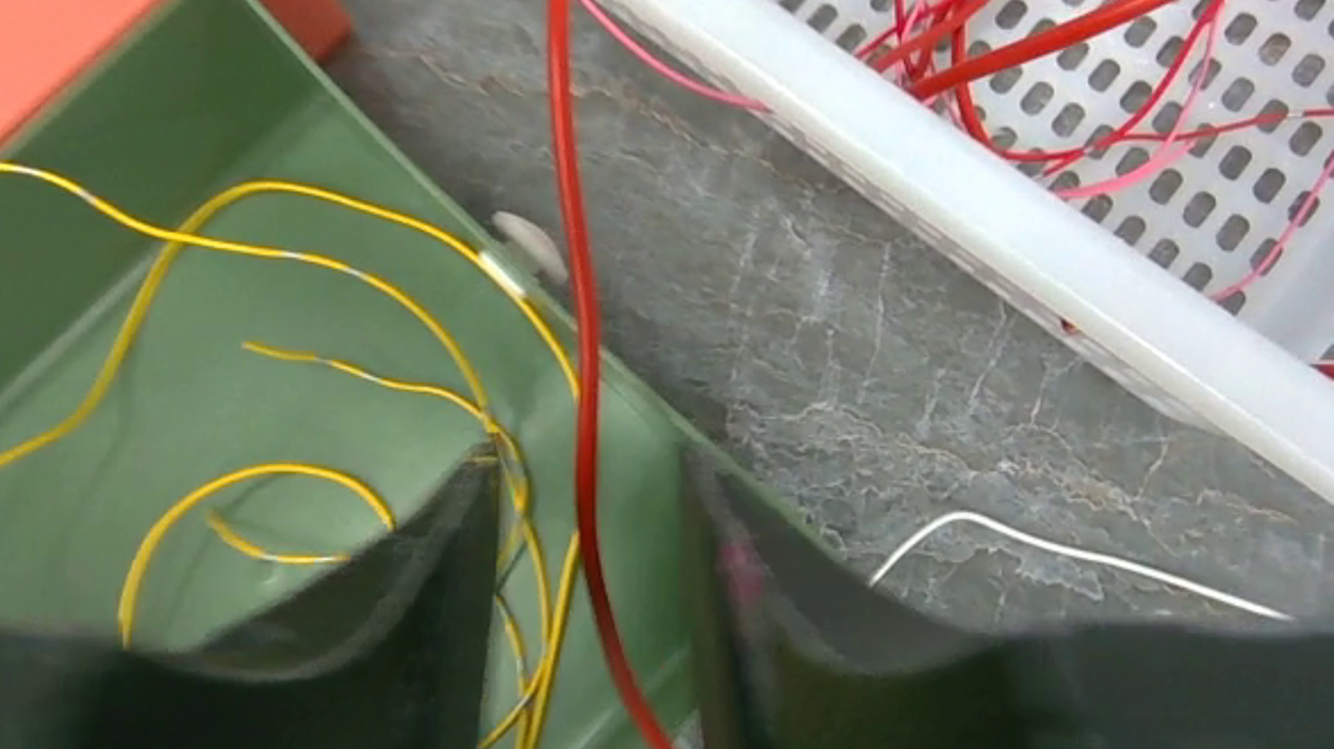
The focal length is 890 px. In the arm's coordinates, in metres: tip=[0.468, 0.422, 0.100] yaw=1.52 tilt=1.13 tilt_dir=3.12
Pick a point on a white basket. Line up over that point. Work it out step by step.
White basket: pixel (1230, 374)
Where the gripper would land: (611, 504)
Gap right in the picture ≈ 0.086 m
Gap up in the picture ≈ 0.007 m
Picture right, in the arm's axes = (cos(yaw), sin(yaw)) = (cos(1.52), sin(1.52)) = (0.051, 0.999)
Picture up, in the arm's axes = (-sin(yaw), cos(yaw)) = (-0.999, 0.051)
Move = gap right * picture right + gap up * picture up = 0.086 * (0.051, 0.999) + 0.007 * (-0.999, 0.051) = (-0.003, 0.086) m
Goal = tip + move = (0.468, 0.422) + (-0.003, 0.086) = (0.465, 0.508) m
Length of the move = sqrt((-0.003)^2 + 0.086^2) = 0.086 m
Lined up already (within 0.02 m)? 0.086 >= 0.02, so no
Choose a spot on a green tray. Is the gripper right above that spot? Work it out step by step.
Green tray: pixel (5, 294)
Where the gripper would land: (611, 504)
Gap right in the picture ≈ -0.147 m
Gap up in the picture ≈ 0.051 m
Picture right, in the arm's axes = (cos(yaw), sin(yaw)) = (cos(1.52), sin(1.52)) = (0.051, 0.999)
Picture up, in the arm's axes = (-sin(yaw), cos(yaw)) = (-0.999, 0.051)
Move = gap right * picture right + gap up * picture up = -0.147 * (0.051, 0.999) + 0.051 * (-0.999, 0.051) = (-0.058, -0.144) m
Goal = tip + move = (0.468, 0.422) + (-0.058, -0.144) = (0.410, 0.278) m
Length of the move = sqrt((-0.058)^2 + (-0.144)^2) = 0.155 m
Lined up (within 0.02 m)? 0.155 >= 0.02, so no
